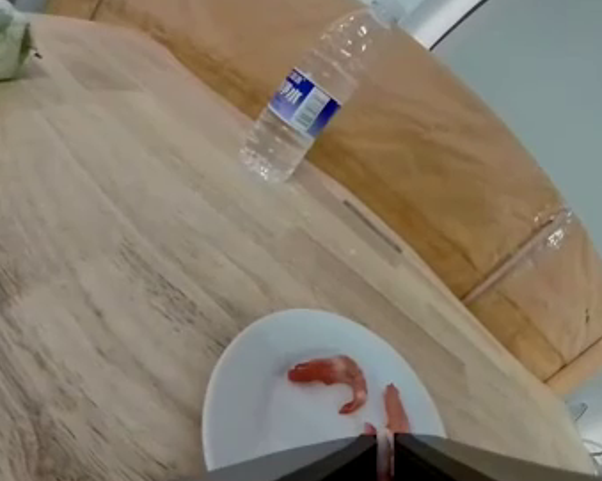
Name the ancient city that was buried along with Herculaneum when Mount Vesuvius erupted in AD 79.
Pompeii was buried in that eruption.
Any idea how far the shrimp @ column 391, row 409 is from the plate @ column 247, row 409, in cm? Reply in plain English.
About 9.2 cm.
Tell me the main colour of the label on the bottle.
The label is mainly blue.
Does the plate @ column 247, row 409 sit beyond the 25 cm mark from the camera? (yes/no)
no
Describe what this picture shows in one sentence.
A gripper reaches over a plate with shrimp on it, on a wood-grain table where a clear plastic bottle also stands.
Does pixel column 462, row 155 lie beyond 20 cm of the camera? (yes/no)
yes
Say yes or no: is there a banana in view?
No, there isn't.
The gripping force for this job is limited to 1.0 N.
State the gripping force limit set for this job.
The gripping force limit is 1.0 N.
